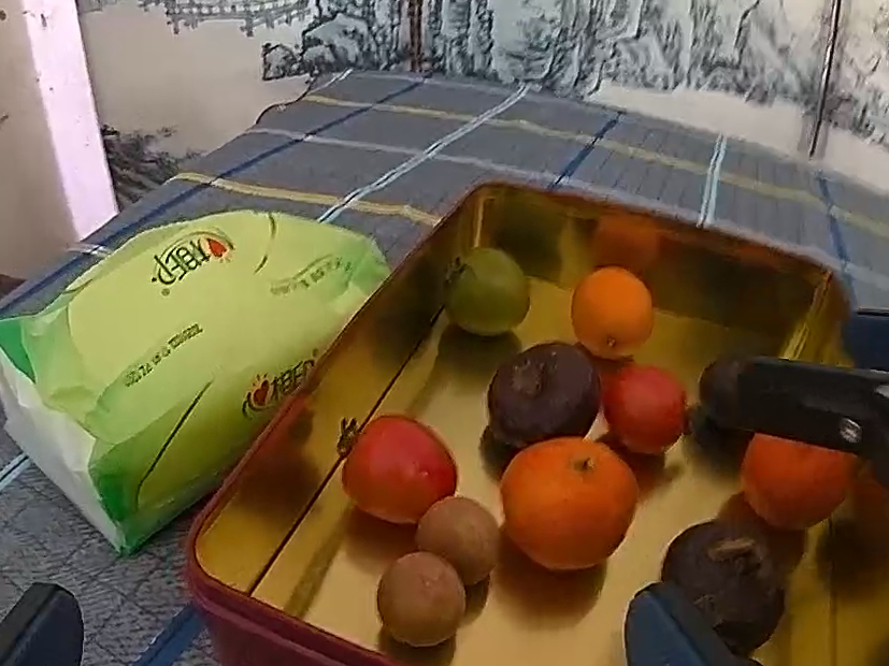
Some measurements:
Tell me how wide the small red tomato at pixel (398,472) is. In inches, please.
1.3 in
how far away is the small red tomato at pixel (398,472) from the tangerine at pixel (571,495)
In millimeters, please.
49 mm
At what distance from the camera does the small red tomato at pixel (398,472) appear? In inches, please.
7.4 in
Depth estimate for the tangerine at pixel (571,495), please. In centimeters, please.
17.2 cm
